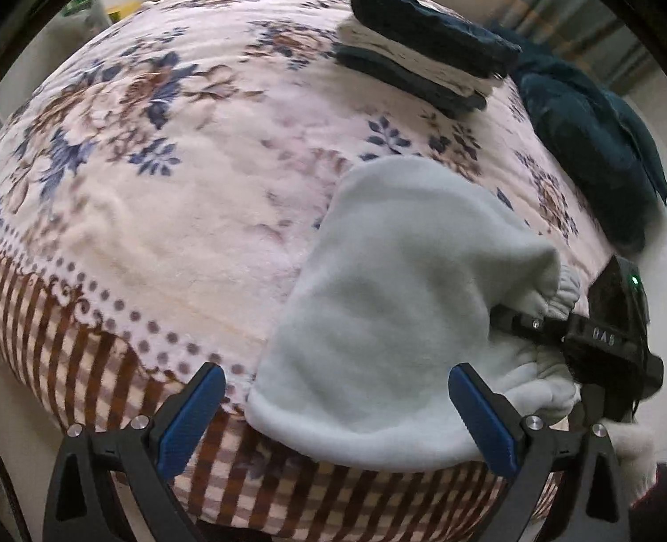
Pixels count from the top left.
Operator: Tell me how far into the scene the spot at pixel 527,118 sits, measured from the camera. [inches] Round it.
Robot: 21 inches.
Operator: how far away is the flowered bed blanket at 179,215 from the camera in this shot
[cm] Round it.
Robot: 24 centimetres.
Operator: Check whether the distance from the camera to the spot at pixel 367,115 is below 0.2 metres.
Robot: No.
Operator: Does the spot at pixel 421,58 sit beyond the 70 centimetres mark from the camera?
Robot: No.
